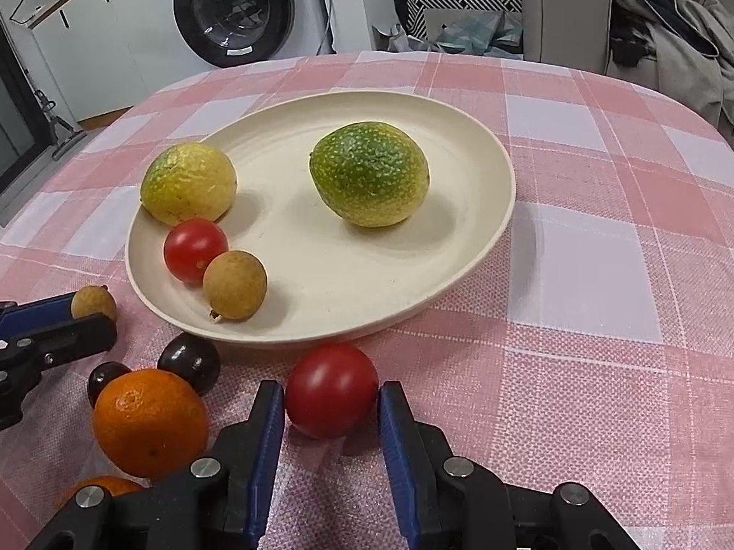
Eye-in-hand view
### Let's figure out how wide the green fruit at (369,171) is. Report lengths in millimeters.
Close to 47 mm.

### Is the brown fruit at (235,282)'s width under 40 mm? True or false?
True.

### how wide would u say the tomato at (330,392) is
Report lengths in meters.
It measures about 0.030 m.

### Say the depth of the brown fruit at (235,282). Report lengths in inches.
5.7 in from the camera.

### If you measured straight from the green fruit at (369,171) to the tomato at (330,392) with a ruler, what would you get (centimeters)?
~8.8 cm

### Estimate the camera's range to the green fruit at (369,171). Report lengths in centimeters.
It's roughly 14.8 cm from the lens.

